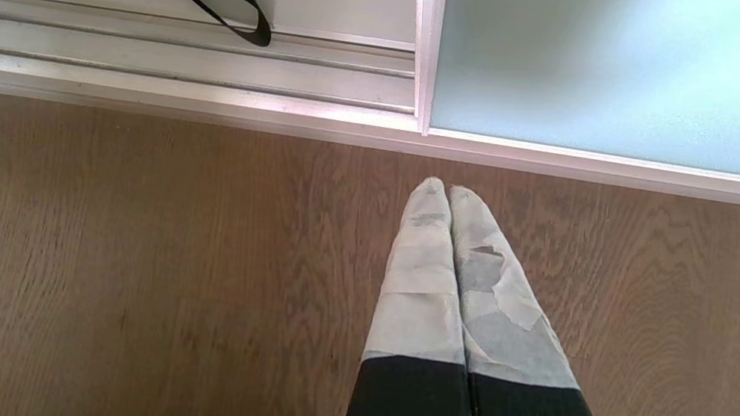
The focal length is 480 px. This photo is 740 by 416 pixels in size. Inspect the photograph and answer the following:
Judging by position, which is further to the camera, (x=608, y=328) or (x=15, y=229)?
(x=15, y=229)

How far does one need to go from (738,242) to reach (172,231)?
28.01 inches

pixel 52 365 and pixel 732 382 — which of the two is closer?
pixel 732 382

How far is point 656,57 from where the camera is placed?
28.4 cm

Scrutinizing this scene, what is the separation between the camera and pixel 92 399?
0.603m

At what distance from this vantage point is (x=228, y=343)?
598 millimetres

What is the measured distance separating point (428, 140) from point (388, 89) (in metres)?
0.075

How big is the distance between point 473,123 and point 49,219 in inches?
21.28

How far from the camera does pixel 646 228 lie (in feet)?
1.896

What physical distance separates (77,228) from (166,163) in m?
0.138

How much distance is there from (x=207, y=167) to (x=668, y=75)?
1.683 ft

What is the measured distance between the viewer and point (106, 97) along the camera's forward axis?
601 millimetres

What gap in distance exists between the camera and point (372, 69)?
0.548 metres

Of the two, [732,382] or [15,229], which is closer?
[732,382]

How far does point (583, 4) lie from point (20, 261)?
2.272 feet

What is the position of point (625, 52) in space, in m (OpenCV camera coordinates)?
(0.156, -0.095, 0.284)

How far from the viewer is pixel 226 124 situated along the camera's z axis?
2.019 feet

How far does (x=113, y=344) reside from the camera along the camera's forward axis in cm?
60.8

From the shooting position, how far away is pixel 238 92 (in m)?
0.558

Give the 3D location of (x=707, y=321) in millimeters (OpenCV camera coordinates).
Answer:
(420, 141, 561)

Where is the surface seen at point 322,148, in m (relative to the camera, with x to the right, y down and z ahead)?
(-0.059, -0.074, 0.615)
